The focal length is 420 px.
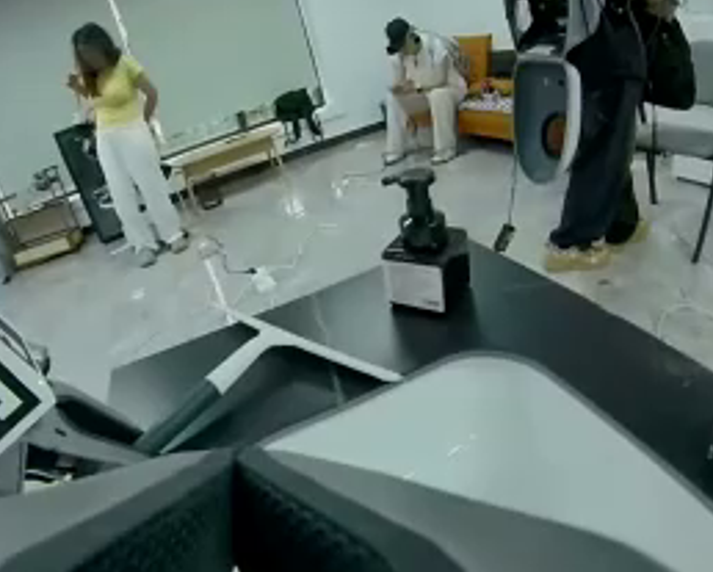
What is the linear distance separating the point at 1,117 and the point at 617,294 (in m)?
4.743

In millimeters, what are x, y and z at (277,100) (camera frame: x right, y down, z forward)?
(-732, -1869, 3906)

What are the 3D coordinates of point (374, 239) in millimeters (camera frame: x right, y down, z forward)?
(105, -260, 2367)

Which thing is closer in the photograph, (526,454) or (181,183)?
(526,454)

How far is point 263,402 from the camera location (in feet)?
1.215

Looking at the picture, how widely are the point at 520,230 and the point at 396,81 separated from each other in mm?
1734

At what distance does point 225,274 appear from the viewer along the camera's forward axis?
2.322 m

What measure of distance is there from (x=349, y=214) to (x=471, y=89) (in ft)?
5.205

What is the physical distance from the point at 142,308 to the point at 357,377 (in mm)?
2145

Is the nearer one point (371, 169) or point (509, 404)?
point (509, 404)

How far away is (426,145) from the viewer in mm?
3704

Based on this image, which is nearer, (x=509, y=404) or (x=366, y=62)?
(x=509, y=404)

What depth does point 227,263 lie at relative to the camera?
7.961ft

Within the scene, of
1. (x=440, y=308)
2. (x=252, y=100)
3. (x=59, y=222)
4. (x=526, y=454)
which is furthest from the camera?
(x=252, y=100)

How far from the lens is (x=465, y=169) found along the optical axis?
9.800 ft

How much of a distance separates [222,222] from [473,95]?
223.4 cm

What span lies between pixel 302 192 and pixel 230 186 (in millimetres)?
985

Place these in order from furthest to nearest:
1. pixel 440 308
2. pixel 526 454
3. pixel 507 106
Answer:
1. pixel 507 106
2. pixel 440 308
3. pixel 526 454

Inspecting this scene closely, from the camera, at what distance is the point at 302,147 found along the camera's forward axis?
167.35 inches

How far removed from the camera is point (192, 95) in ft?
11.806

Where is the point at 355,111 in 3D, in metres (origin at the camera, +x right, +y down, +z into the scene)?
(0.043, -1.865, 4.328)

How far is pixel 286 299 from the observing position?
1.995 metres

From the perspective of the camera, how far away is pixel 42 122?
300.5cm
